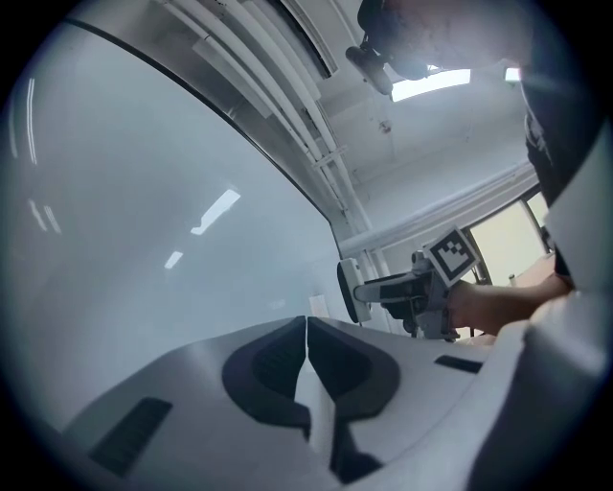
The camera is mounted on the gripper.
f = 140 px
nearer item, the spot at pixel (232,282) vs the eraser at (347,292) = the spot at pixel (232,282)
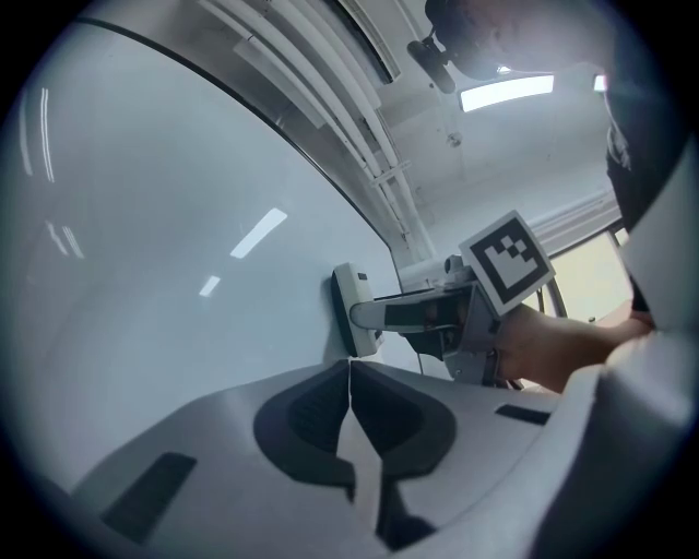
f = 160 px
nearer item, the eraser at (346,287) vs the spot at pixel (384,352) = the eraser at (346,287)
